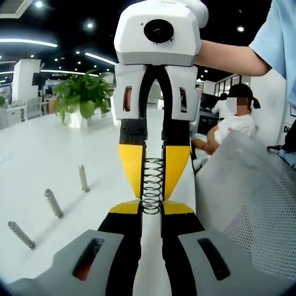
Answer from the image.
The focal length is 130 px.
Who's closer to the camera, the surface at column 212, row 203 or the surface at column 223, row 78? The surface at column 212, row 203.
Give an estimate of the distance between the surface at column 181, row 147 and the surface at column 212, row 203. Roughly 18.7cm.
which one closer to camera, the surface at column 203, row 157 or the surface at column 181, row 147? The surface at column 181, row 147.
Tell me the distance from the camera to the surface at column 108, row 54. Roughly 403.0cm.
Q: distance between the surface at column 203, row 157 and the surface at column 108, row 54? Roughly 530.8cm.
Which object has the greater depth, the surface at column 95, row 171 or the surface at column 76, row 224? The surface at column 95, row 171.
